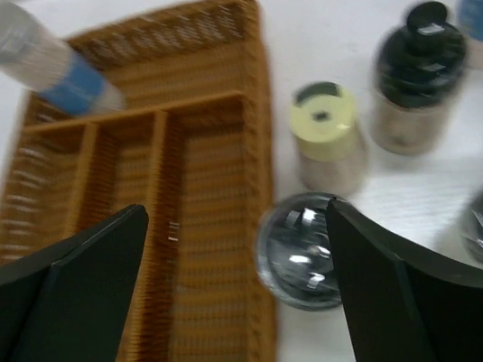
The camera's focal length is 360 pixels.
(1) Should the TCP slide left or right to align with the wicker tray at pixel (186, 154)?
A: right B: left
Solution: B
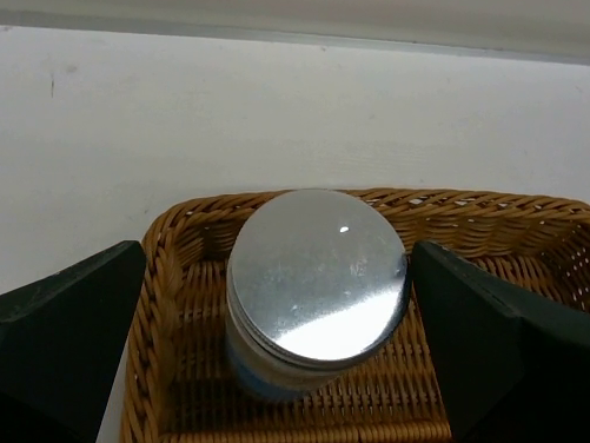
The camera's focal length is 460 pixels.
(2) Should the TCP slide left or right to align with the silver cap?
A: left B: right
Solution: B
